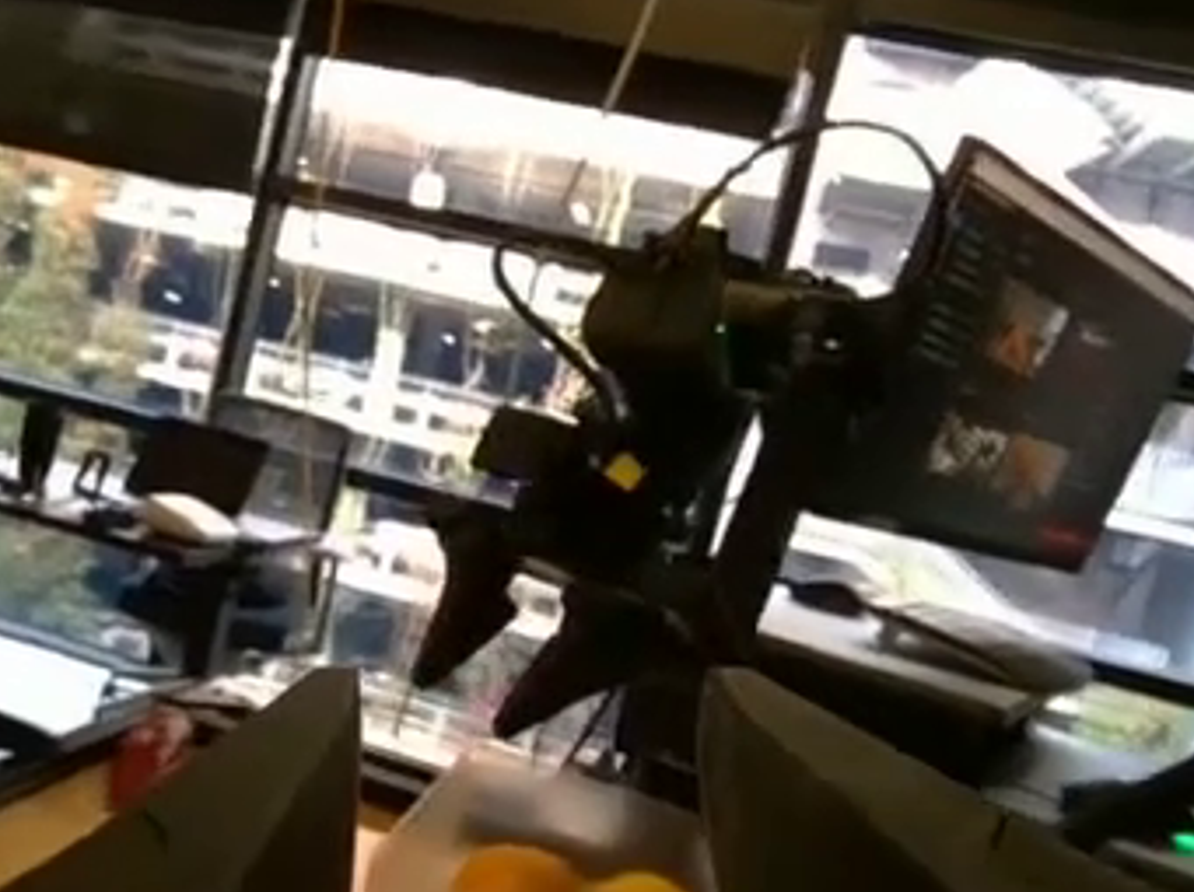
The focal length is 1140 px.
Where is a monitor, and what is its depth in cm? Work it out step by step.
Position in the image: (1045, 320)
Opposite edges: (945, 543), (1091, 210)
Apparent size = √((1091 - 945)² + (543 - 210)²) = 364 px
True size ≈ 35.1 cm
Distance = focal length × true size / apparent size = 1140 × 35.1 / 364 = 109.9 cm
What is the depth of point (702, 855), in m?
0.74
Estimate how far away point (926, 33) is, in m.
3.03
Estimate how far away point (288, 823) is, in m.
0.07
